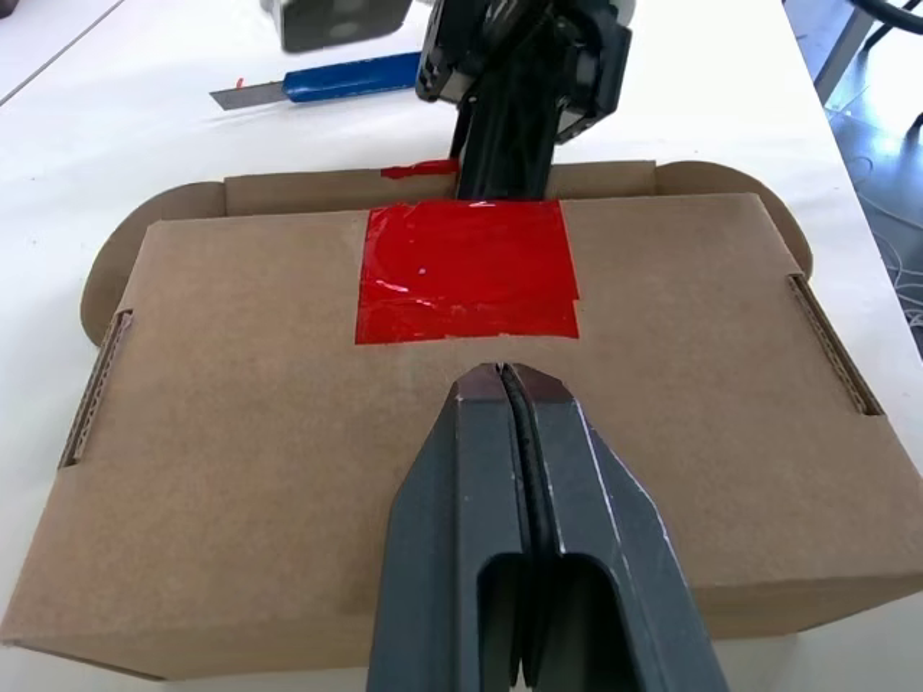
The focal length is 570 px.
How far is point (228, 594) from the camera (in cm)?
8.4
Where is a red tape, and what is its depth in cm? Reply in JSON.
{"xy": [467, 273], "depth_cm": 12.4}
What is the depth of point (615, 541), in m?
0.059
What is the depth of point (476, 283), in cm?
12.2
